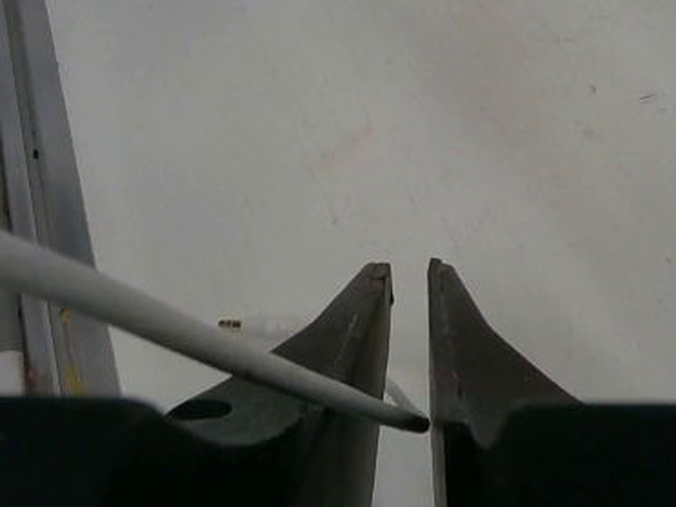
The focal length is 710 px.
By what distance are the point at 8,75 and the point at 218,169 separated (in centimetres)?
16.3

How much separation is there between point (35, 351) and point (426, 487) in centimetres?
15.8

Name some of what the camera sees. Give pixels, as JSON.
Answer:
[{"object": "white cord", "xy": [73, 293]}]

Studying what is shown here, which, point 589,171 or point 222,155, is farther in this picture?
point 222,155

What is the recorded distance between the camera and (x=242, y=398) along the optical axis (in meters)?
0.08

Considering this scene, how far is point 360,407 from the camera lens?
88 mm

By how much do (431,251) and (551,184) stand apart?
4.5 centimetres

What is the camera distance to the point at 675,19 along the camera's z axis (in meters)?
0.24

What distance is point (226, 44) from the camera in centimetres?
31.0

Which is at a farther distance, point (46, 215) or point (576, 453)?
point (46, 215)

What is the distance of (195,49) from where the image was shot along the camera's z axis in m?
0.32

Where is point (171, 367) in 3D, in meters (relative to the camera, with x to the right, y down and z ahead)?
(-0.054, 0.038, 0.250)

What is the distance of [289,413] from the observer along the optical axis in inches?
2.97

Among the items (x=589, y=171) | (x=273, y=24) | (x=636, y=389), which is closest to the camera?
(x=636, y=389)

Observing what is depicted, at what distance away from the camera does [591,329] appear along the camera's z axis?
0.665 feet

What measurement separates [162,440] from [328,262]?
0.21 metres

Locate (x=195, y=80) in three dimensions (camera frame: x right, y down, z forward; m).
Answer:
(-0.060, -0.073, 0.307)

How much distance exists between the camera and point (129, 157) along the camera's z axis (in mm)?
300
